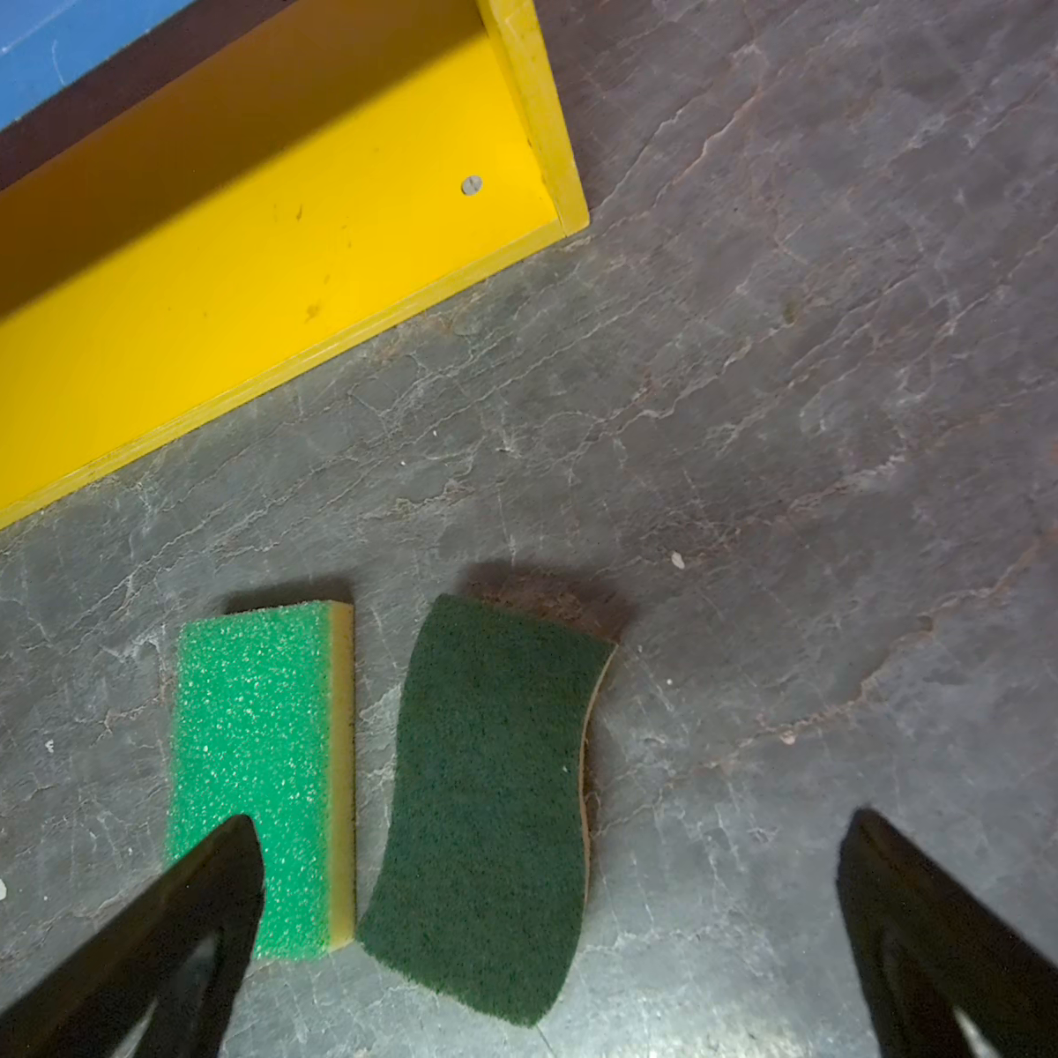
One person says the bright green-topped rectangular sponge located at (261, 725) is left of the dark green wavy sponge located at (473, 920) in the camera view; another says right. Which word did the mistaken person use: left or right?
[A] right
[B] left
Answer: [A] right
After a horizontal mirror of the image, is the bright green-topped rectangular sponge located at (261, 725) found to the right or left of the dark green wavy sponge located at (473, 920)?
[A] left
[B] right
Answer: [B] right
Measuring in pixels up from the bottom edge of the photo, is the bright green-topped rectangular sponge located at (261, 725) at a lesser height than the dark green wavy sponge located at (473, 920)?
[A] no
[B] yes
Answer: [A] no
